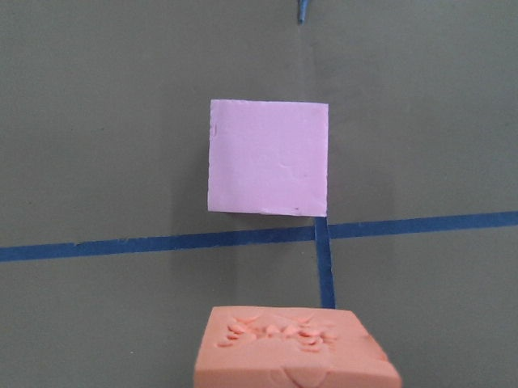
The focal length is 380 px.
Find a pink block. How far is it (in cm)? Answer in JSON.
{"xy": [269, 145], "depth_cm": 19.5}
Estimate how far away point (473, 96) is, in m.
0.255
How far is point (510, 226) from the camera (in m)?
0.252
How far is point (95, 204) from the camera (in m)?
0.252
